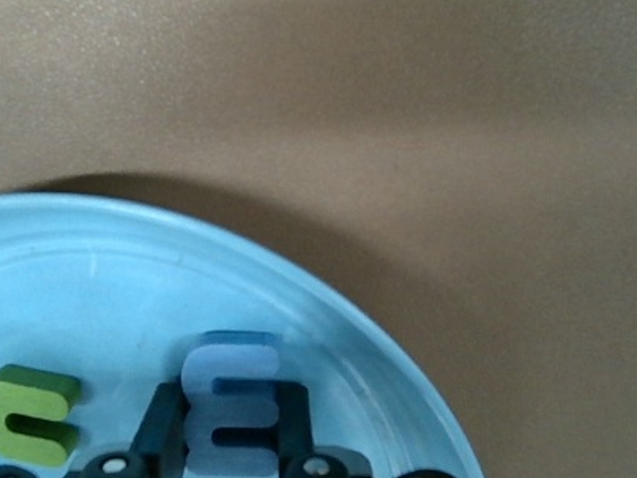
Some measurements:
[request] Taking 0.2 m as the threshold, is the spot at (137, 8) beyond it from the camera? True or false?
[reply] False.
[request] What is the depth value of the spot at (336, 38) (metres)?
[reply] 0.13 m.
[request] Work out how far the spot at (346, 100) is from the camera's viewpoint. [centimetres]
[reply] 14 cm.
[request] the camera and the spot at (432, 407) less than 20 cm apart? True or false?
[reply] True.
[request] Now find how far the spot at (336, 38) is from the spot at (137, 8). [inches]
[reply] 2 in.
